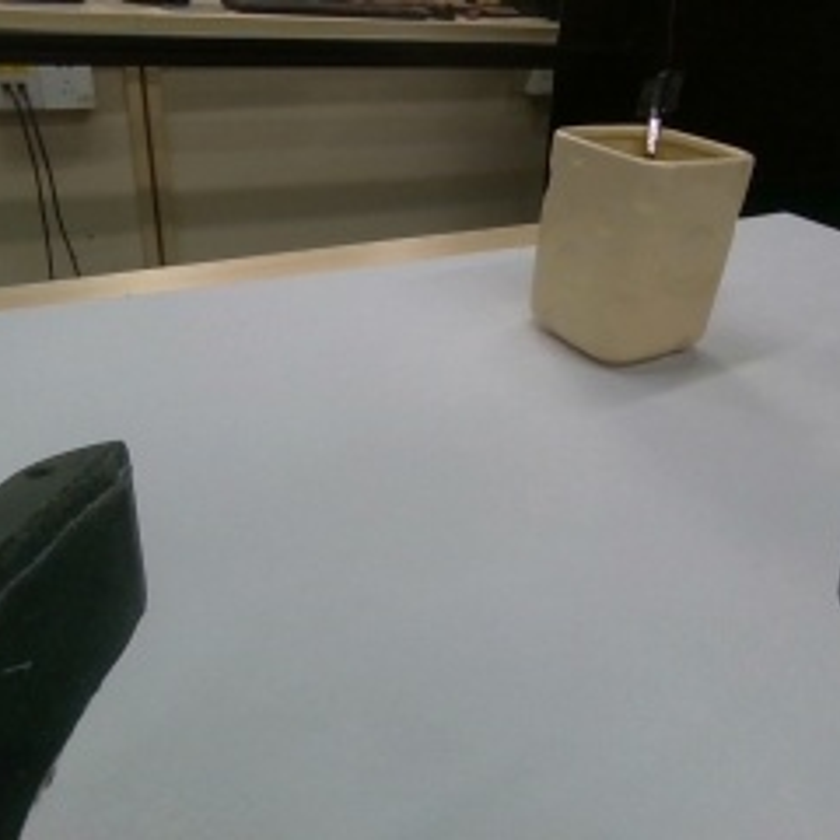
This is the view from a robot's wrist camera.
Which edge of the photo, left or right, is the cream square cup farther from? Left.
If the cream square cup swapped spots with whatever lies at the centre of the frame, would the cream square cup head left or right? Left.
